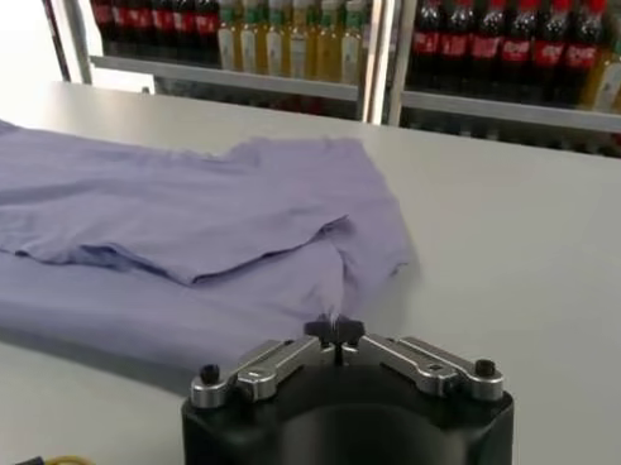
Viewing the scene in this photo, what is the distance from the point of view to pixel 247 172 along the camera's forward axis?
46.2cm

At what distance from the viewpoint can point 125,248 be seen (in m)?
0.321

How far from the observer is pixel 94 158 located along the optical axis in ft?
1.611

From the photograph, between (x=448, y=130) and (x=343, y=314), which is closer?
(x=343, y=314)

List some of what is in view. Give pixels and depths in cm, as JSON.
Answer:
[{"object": "shirt", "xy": [156, 207], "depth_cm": 39.3}]

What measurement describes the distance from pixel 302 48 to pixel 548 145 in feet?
2.495

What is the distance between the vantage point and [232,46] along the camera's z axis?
1204mm

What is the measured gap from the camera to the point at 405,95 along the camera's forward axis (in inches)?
42.82

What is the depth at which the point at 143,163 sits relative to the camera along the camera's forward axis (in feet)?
1.575

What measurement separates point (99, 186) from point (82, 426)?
266 mm

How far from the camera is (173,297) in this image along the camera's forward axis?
294 millimetres

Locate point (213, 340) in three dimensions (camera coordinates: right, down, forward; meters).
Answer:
(-0.062, 0.069, 0.270)

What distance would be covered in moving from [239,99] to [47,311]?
4.329ft

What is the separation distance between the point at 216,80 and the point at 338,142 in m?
0.848

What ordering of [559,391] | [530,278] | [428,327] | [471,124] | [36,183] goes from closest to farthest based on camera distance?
1. [559,391]
2. [428,327]
3. [530,278]
4. [36,183]
5. [471,124]

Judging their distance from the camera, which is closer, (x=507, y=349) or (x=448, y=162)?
(x=507, y=349)

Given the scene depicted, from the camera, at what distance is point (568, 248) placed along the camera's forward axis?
362 mm

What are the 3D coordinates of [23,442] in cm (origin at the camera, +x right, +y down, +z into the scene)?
(-14.4, 10.6, 21.3)
